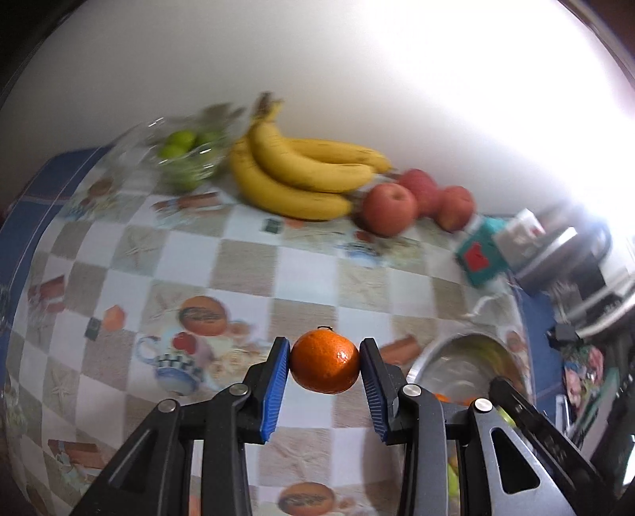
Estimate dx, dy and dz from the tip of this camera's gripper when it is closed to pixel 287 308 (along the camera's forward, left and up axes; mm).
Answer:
(109, 34, 6)

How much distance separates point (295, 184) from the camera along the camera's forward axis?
10.65 inches

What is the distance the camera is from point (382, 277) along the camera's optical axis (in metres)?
0.29

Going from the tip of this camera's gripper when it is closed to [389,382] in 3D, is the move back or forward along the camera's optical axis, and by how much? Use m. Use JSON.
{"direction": "back", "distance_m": 0.050}

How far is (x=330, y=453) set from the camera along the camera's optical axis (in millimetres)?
183

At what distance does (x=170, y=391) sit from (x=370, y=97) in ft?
1.45

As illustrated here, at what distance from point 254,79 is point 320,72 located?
0.313 ft

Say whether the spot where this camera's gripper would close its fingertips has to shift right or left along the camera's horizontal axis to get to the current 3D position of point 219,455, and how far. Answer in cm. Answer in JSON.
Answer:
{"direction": "left", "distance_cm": 2.6}

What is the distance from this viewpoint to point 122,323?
18.4cm

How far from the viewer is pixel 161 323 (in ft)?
0.65

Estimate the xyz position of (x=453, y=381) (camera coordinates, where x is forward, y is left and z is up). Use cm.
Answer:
(24.5, -15.9, -12.3)

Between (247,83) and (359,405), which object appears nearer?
(359,405)

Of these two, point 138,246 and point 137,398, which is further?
point 138,246

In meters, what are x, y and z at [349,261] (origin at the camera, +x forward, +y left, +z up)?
(0.286, -0.033, 0.021)

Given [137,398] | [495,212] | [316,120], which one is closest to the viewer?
[137,398]

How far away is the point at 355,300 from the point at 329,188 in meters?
0.13

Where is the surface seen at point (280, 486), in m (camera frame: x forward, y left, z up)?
(0.156, 0.036, -0.183)

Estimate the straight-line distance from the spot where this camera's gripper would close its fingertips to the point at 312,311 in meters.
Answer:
0.12

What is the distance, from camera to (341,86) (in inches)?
10.71

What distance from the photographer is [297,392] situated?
0.20m

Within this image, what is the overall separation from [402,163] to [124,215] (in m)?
0.44

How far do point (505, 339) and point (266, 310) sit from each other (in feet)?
1.18

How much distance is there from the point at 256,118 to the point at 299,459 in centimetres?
38.1

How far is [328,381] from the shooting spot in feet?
0.34

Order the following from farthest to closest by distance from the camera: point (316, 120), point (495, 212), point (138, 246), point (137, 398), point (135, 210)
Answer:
point (495, 212)
point (316, 120)
point (135, 210)
point (138, 246)
point (137, 398)

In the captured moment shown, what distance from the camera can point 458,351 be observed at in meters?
0.26

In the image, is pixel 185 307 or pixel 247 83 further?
pixel 247 83
